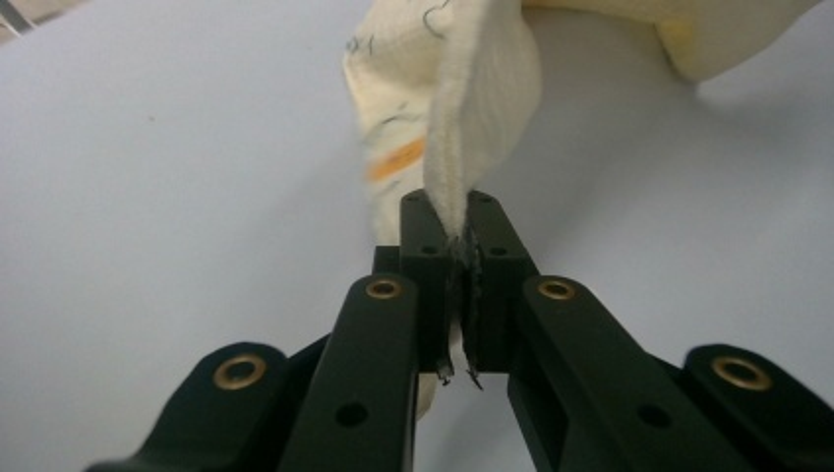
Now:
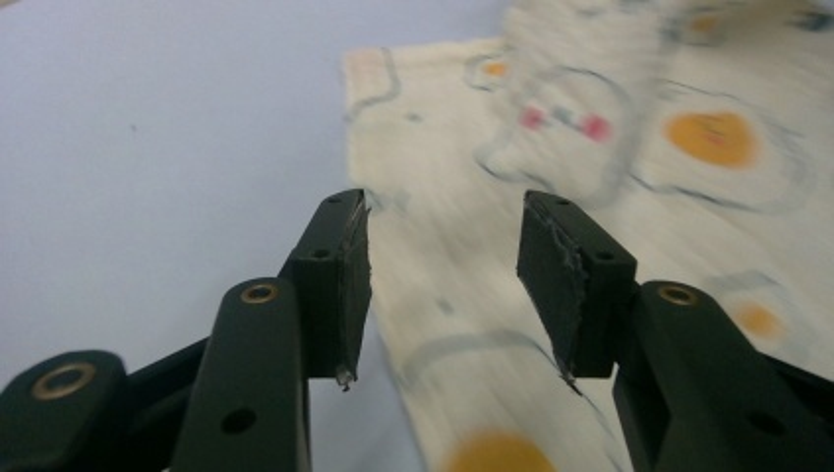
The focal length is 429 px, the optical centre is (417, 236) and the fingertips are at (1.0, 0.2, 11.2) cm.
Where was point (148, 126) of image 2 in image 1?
[163, 116]
